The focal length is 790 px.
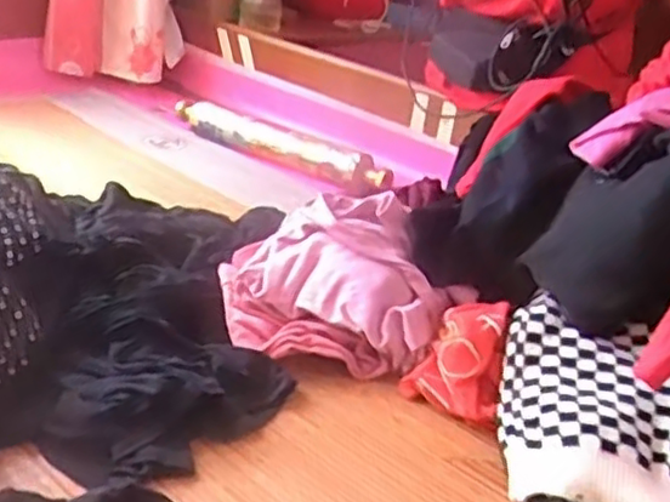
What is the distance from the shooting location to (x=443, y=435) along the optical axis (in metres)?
0.809

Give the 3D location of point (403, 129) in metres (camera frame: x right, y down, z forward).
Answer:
(0.137, -0.243, 1.569)

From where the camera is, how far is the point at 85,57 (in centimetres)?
194.8

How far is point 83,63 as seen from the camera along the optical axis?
6.415ft

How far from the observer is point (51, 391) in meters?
0.762

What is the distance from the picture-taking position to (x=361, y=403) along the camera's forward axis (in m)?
0.850

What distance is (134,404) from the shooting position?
28.84 inches

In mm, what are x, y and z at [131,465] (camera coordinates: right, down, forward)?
(-175, 185, 687)

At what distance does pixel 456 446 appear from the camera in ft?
2.600

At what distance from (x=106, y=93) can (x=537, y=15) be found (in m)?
1.079

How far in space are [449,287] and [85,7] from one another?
1.321 metres

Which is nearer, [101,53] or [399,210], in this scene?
[399,210]

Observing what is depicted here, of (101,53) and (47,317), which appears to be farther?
(101,53)

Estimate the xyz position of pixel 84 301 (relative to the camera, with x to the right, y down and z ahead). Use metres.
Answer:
(-0.269, 0.054, 0.856)

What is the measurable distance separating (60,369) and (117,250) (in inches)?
6.94

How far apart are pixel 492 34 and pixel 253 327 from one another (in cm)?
74.3

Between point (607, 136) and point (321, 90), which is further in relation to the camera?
point (321, 90)

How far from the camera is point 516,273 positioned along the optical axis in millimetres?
919

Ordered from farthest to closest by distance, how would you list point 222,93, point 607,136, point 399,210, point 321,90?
1. point 222,93
2. point 321,90
3. point 399,210
4. point 607,136

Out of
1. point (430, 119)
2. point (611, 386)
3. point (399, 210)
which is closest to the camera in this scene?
point (611, 386)

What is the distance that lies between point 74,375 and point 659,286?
1.942 ft

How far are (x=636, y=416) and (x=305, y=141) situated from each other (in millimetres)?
922

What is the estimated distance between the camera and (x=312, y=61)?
1737mm
